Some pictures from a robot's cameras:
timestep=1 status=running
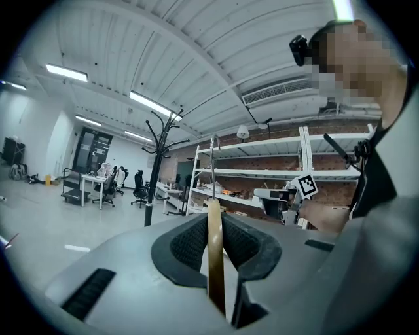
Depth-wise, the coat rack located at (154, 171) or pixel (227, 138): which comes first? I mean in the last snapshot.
coat rack located at (154, 171)
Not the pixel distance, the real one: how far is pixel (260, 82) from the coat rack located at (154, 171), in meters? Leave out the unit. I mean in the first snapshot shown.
2.03
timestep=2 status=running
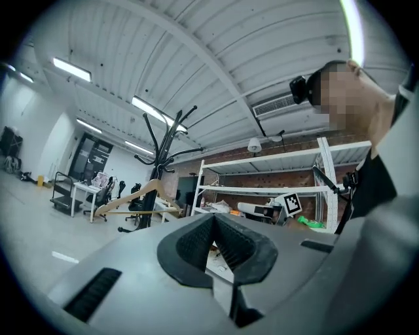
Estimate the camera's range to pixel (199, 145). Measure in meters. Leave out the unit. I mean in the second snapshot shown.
3.33
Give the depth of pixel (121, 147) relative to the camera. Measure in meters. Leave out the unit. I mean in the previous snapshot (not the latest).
4.13
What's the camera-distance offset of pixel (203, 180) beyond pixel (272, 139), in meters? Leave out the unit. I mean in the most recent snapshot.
0.77
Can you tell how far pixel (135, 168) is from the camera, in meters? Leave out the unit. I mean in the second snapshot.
4.51
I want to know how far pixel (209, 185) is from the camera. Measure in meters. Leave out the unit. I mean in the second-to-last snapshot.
2.04
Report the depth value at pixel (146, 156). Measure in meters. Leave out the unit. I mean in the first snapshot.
5.11
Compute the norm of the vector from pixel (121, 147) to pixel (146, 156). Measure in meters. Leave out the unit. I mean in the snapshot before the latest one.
1.46
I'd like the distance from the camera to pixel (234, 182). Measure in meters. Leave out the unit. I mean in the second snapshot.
2.14
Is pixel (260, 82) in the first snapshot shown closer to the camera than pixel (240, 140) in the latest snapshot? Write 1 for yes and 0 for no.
1
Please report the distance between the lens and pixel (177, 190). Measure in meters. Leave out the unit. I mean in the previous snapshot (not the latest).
3.36
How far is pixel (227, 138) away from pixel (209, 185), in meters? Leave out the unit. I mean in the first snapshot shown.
1.43
